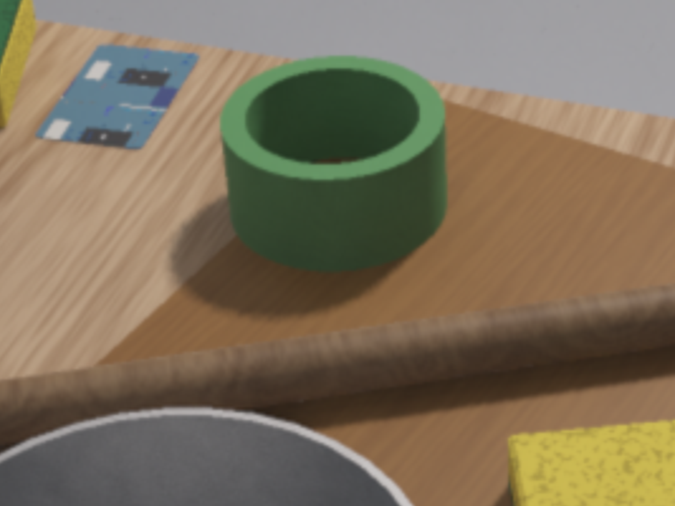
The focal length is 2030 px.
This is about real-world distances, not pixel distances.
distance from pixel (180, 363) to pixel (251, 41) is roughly 166.5 cm
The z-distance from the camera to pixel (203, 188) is 93.0 cm.
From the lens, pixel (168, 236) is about 90.1 cm away.
